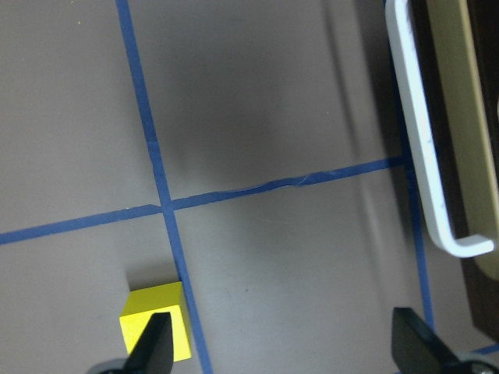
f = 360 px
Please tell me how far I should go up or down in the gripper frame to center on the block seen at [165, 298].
58 millimeters down
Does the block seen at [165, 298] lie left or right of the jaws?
left
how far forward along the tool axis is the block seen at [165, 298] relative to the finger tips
approx. 156 millimeters
